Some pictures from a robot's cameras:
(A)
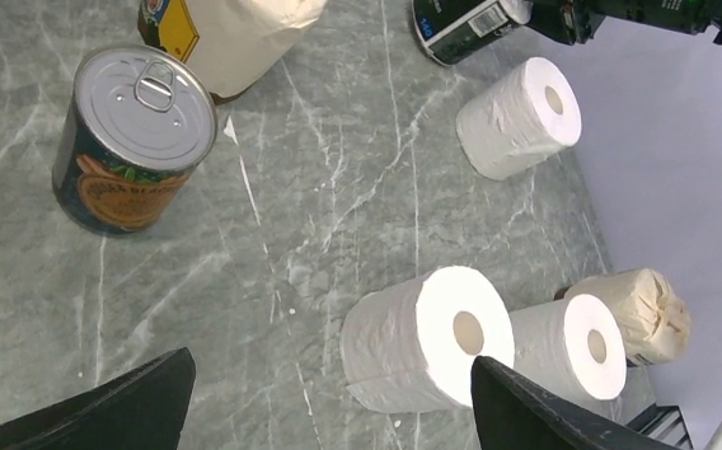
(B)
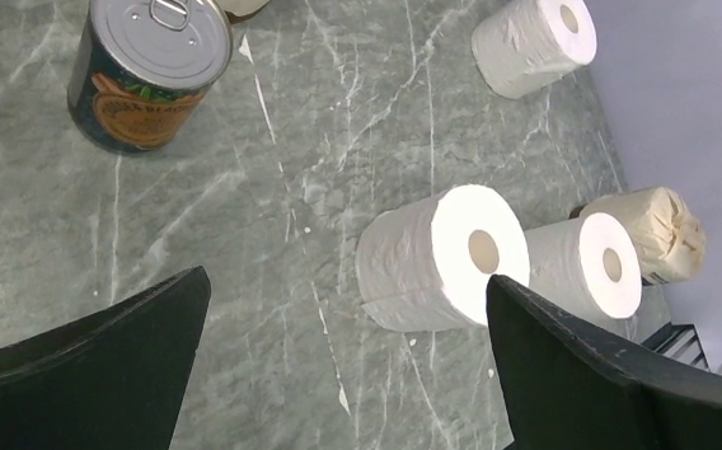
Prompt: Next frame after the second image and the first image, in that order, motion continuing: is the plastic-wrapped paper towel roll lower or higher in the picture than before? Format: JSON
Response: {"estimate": "lower"}

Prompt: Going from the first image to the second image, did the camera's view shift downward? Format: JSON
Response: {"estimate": "yes"}

